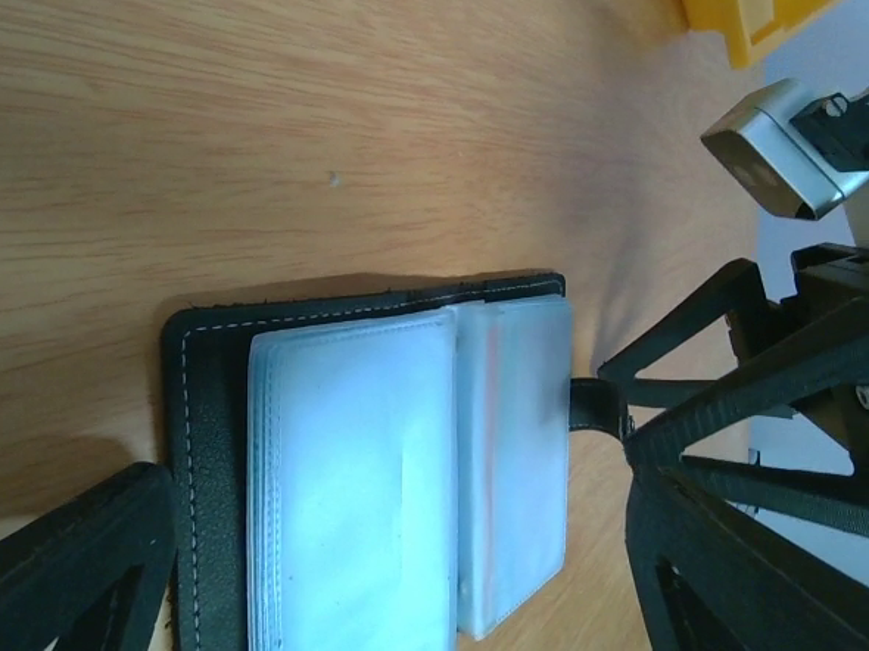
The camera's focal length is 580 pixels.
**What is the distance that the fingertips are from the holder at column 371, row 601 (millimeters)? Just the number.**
47

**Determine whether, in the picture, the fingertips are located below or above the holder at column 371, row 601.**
above

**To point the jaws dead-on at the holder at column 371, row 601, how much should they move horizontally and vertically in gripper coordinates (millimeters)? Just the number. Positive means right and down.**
-6, 45

